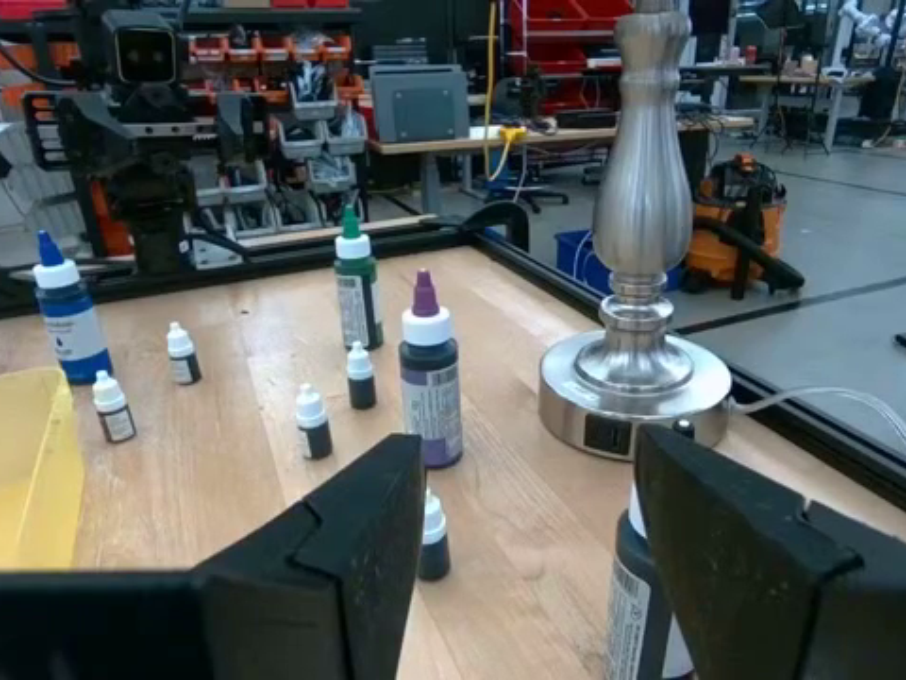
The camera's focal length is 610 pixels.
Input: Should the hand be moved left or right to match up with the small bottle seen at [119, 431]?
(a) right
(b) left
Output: (b) left
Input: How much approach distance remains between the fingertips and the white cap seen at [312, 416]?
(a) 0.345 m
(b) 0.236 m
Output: (b) 0.236 m
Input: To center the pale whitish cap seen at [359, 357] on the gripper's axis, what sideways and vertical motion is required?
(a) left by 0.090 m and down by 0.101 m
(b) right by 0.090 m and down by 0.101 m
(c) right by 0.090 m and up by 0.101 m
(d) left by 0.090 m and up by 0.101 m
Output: (a) left by 0.090 m and down by 0.101 m
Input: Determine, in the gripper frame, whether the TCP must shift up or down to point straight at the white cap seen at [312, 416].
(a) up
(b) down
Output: (b) down
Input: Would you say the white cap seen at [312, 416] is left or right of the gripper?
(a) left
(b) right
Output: (a) left
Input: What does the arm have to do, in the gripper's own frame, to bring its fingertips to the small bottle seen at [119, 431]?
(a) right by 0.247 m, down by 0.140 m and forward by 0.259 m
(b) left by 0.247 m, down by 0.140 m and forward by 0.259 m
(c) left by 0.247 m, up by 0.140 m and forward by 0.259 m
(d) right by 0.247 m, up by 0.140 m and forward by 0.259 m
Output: (b) left by 0.247 m, down by 0.140 m and forward by 0.259 m
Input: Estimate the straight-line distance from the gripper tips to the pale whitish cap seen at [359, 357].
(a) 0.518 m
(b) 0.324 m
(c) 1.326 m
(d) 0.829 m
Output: (b) 0.324 m
